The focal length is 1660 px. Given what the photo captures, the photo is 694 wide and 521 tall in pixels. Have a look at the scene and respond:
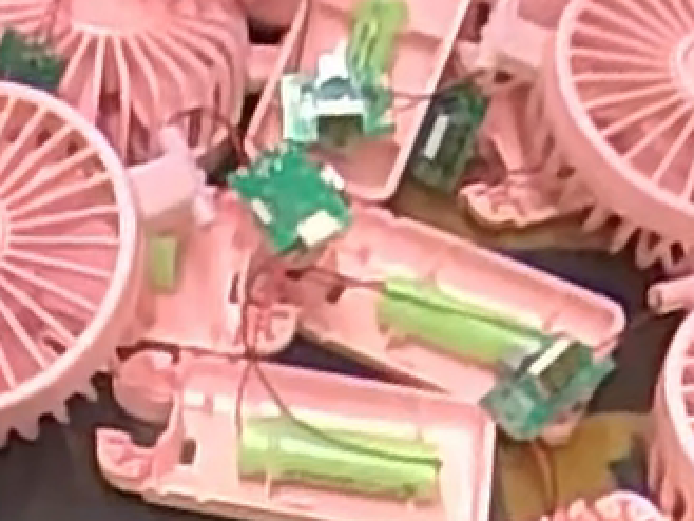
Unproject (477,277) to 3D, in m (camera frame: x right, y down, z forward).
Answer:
(0.035, 0.004, 0.456)

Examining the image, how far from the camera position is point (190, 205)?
41.1 centimetres

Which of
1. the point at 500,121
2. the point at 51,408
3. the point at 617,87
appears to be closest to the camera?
the point at 51,408

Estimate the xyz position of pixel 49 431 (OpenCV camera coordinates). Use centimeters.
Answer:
(-7.4, 4.3, 41.0)

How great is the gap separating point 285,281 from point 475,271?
5.2 centimetres

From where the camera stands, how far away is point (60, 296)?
397mm

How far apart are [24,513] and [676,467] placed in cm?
15.6

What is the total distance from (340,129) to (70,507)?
0.416 ft

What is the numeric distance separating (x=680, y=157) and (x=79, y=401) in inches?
6.76

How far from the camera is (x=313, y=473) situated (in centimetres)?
40.9

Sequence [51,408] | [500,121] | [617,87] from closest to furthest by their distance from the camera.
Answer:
[51,408], [617,87], [500,121]

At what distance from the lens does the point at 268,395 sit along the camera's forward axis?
1.382 ft

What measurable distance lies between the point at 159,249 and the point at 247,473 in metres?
0.066

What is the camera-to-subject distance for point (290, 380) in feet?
1.398

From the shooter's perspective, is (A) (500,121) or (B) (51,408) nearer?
(B) (51,408)

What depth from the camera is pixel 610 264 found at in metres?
0.483

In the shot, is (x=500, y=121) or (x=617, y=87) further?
(x=500, y=121)

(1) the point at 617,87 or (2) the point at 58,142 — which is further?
(1) the point at 617,87

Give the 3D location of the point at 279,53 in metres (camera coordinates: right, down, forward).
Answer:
(-0.020, -0.061, 0.492)

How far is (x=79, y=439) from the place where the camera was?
16.25 inches

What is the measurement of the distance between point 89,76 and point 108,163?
94mm

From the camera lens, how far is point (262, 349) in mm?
427

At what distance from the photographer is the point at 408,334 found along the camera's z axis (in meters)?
0.444
